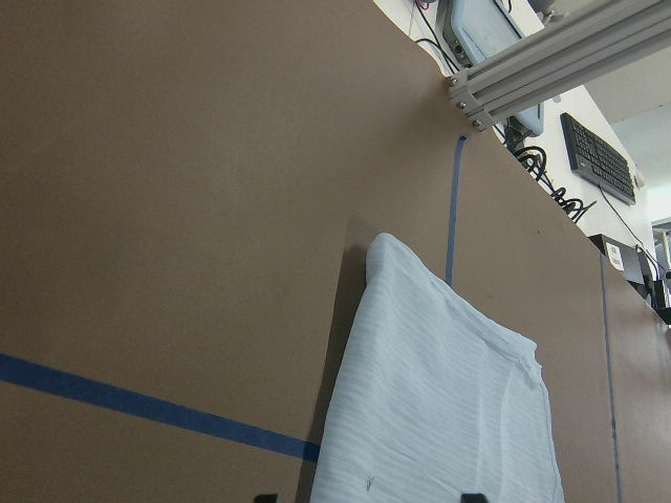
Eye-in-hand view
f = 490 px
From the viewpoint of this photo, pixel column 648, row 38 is 41.2 cm away.
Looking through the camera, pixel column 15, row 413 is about 19.7 cm away.
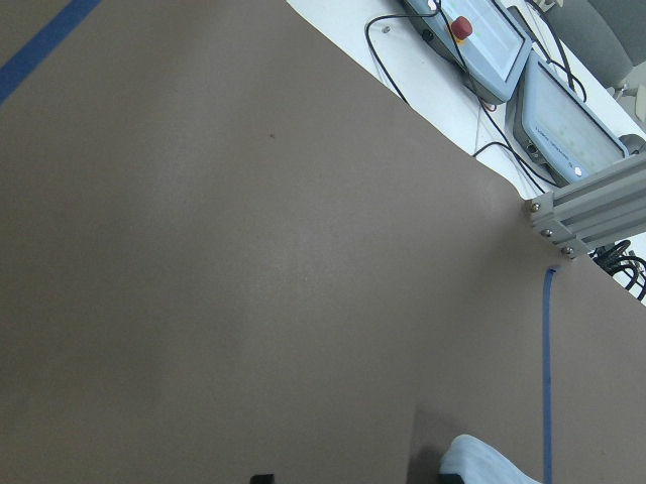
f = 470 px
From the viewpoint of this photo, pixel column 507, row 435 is 31.9 cm away.
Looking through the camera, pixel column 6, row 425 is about 16.7 cm away.
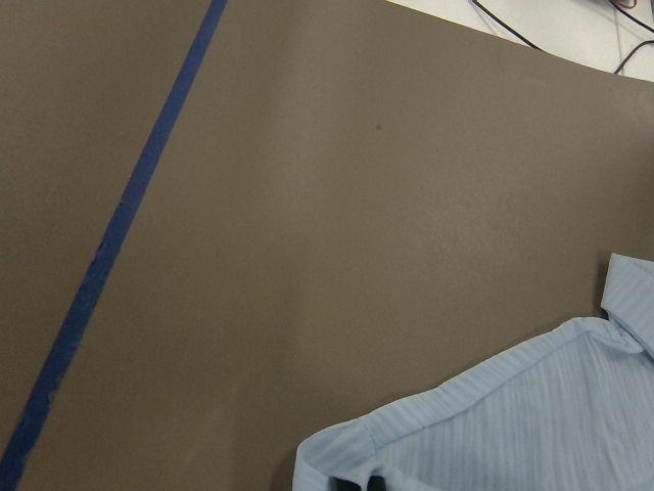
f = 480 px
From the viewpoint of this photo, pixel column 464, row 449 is 22.7 cm away.
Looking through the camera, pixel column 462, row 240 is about 27.6 cm away.
